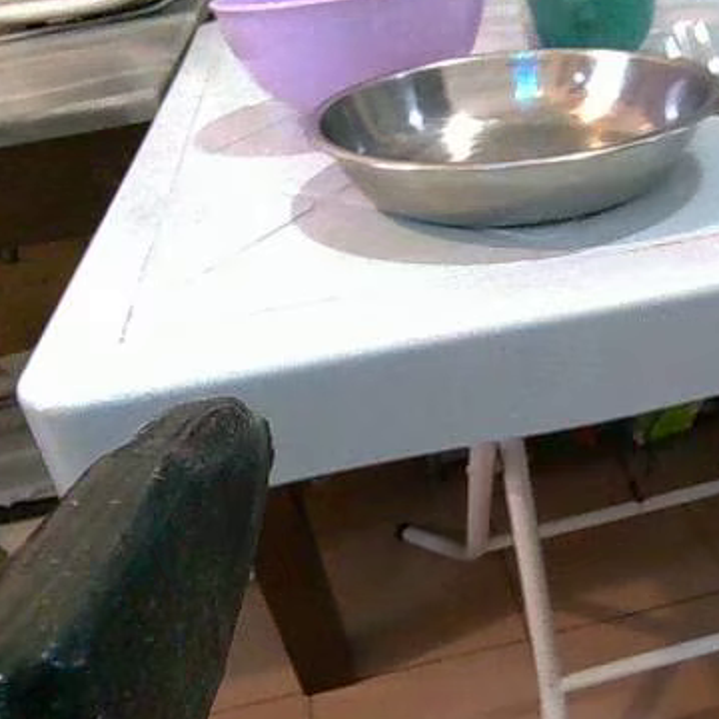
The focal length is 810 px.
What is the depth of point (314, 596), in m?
0.892
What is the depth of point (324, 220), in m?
0.310
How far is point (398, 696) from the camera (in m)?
0.954
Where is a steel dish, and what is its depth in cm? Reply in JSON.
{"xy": [514, 128], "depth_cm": 35.6}
